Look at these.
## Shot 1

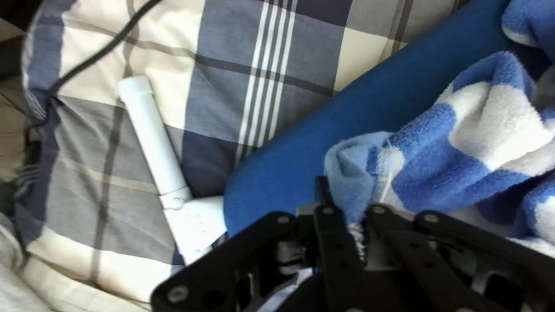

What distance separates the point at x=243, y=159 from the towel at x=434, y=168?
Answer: 20.9 cm
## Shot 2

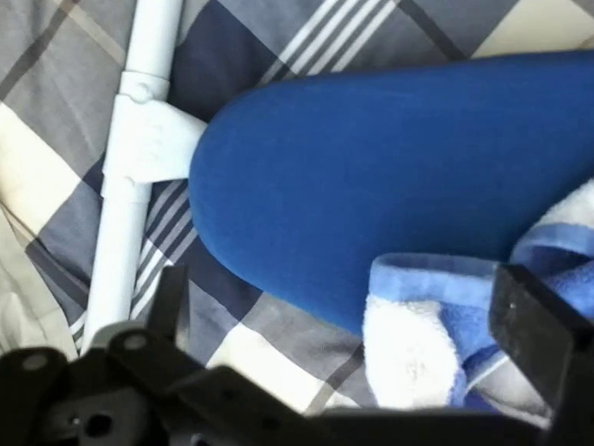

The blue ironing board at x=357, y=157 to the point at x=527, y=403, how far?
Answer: 17.2 cm
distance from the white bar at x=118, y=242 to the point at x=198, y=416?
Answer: 30.8 cm
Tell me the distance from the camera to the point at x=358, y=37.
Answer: 37.6 cm
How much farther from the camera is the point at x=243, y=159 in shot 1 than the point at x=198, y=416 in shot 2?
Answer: 27.1 cm
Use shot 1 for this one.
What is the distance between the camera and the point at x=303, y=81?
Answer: 36.5 cm
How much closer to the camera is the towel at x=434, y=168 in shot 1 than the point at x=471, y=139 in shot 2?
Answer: 14.5 cm
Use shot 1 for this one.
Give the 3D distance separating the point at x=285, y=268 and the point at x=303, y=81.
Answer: 27.7 cm
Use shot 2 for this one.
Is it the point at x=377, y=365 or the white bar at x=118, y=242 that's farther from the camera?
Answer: the white bar at x=118, y=242
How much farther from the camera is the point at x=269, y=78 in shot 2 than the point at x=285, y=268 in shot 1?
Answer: 25.3 cm
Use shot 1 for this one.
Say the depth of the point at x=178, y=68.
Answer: 34.0 cm
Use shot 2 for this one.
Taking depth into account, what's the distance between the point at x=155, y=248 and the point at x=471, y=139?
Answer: 21.6 cm
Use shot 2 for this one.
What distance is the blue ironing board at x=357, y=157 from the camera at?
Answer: 34.7 cm
